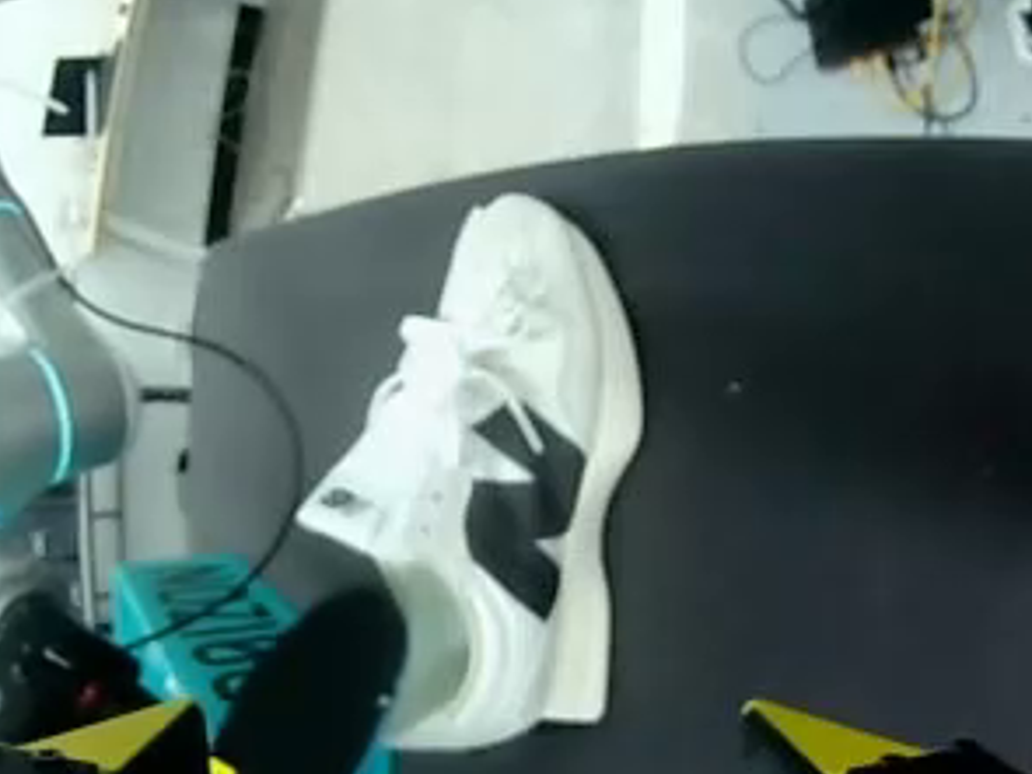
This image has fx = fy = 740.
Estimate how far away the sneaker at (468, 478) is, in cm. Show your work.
Physical size ≈ 28.5 cm
Opposite edges: (434, 751), (504, 195)
Size in the image = √((504 − 434)² + (751 − 195)²) = 560 px
Depth = focal length × physical size / size in the image = 740 × 28.5 / 560 = 37.7 cm
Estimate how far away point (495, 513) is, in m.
0.34
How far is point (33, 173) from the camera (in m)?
2.58
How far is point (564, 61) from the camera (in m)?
1.46
